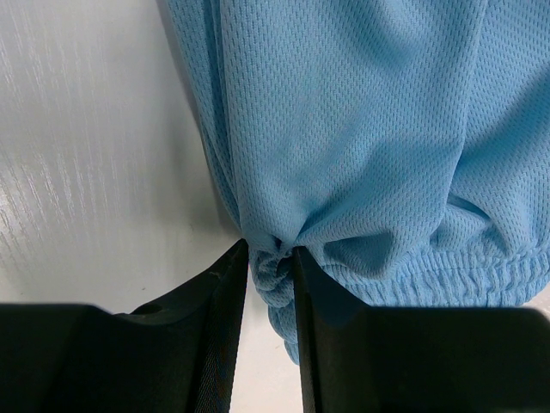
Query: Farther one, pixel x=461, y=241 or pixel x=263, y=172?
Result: pixel x=461, y=241
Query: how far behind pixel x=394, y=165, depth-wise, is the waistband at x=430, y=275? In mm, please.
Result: 23
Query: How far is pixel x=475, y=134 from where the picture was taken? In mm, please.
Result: 128
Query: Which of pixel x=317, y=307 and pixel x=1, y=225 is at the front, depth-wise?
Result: pixel x=317, y=307
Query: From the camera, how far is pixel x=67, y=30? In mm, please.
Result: 85
